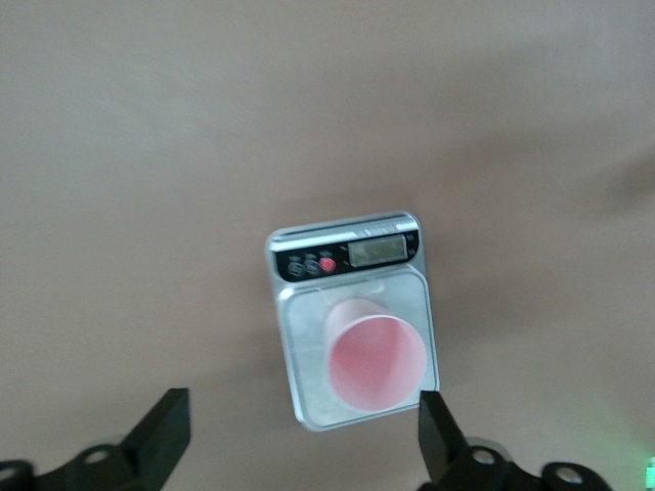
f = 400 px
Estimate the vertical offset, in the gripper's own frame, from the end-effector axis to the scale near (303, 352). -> down 4.5 cm
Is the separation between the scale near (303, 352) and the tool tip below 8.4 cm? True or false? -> false
